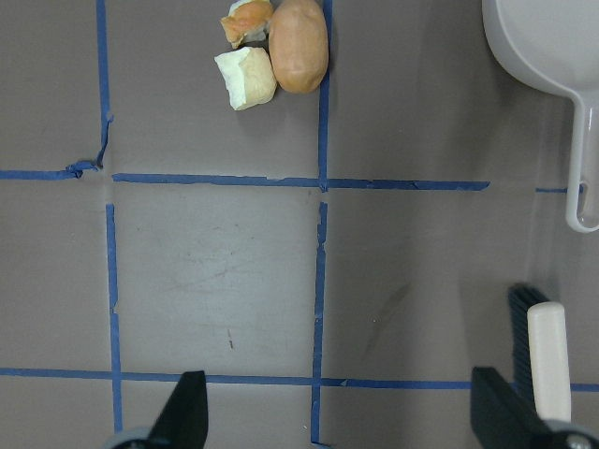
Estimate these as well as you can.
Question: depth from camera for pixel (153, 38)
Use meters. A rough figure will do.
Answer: around 0.46 meters

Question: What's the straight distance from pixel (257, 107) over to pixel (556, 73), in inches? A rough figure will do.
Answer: around 13 inches

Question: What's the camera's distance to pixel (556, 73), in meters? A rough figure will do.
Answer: around 0.46 meters

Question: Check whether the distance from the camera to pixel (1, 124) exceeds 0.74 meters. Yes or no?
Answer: no

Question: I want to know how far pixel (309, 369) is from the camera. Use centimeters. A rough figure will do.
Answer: around 51 centimeters

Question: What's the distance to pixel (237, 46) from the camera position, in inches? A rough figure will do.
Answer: around 18 inches

